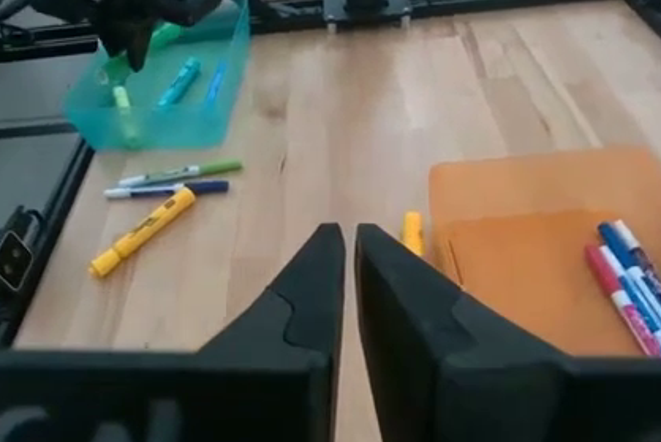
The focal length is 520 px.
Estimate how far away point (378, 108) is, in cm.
61.8
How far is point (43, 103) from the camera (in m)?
2.340
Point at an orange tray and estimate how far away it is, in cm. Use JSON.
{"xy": [521, 208], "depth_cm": 46.7}
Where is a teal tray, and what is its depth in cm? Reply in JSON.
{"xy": [184, 125], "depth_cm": 58.4}
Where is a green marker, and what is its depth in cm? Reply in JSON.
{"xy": [226, 165], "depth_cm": 57.0}
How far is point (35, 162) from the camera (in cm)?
201.4
